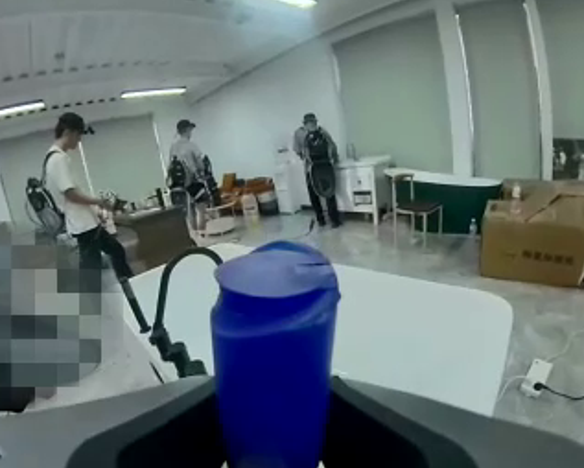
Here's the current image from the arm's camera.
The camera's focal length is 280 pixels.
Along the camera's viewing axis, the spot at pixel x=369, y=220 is 374.9 centimeters out.
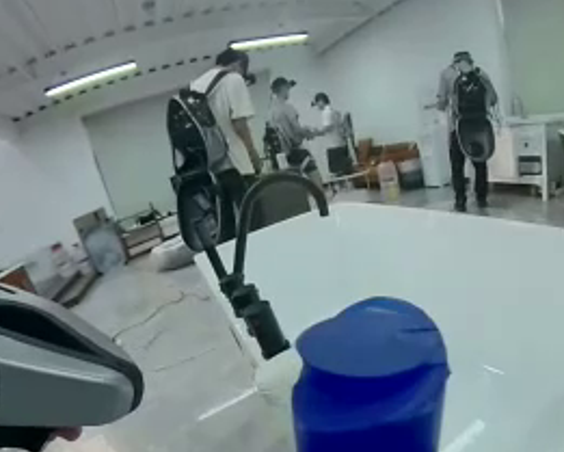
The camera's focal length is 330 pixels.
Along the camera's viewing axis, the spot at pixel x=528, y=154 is 262.0 centimeters out.
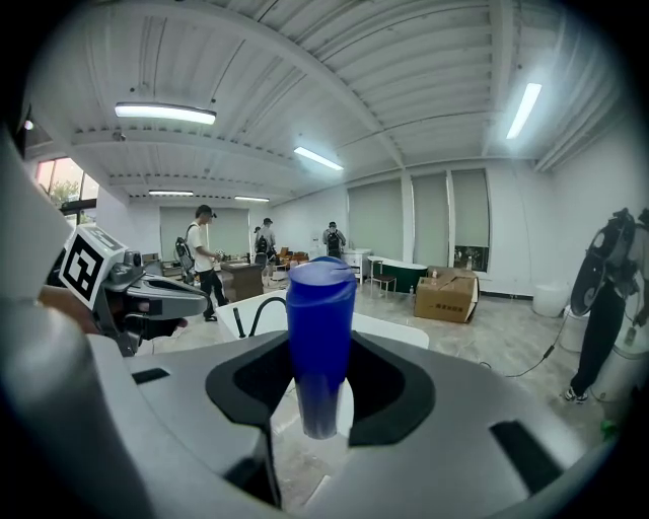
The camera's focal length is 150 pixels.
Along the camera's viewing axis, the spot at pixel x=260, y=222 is 531.9 centimeters out.
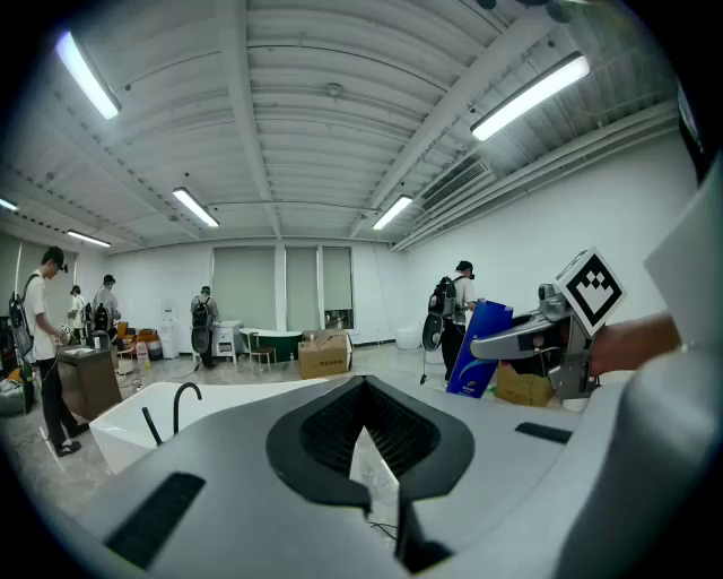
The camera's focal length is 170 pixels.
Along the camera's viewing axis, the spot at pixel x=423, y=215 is 325.5 centimeters out.
